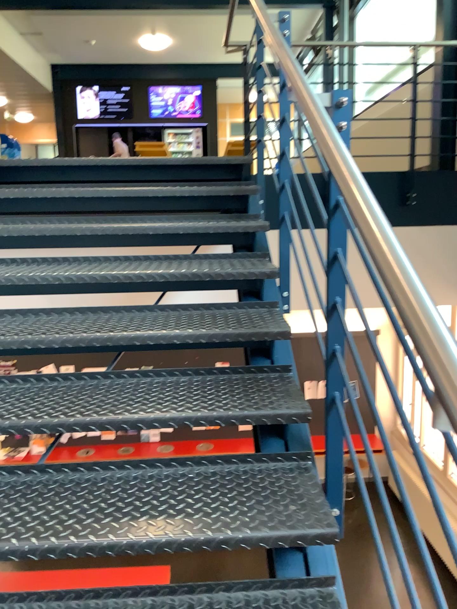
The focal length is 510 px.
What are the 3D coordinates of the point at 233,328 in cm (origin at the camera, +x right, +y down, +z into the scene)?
(2, 10, 173)

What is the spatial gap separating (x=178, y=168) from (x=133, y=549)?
2.06m

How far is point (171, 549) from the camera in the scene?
1.16 meters

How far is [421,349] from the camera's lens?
561 millimetres

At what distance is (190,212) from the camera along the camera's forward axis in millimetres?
2504

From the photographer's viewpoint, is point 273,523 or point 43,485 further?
point 43,485

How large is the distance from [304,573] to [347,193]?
97cm

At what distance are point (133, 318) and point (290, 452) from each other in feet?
2.27

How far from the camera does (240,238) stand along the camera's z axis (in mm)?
2301

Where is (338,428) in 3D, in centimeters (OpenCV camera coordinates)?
(32, 37, 146)

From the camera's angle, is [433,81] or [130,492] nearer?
[130,492]

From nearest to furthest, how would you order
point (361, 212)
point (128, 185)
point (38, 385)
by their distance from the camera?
point (361, 212) < point (38, 385) < point (128, 185)

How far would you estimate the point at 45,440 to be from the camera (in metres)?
1.49

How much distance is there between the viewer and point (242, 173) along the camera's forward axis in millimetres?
2703

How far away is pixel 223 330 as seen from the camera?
1729mm

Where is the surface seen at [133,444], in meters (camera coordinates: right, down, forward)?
(-0.28, 0.43, 1.49)

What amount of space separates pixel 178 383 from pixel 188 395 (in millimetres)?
96

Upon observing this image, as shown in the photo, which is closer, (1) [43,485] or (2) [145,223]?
(1) [43,485]

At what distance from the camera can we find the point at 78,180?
2740 mm

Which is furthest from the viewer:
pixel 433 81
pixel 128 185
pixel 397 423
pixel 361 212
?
pixel 433 81

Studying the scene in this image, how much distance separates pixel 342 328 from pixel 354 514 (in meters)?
0.51

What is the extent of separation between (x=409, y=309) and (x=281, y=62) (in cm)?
114

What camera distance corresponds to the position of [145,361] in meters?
1.75
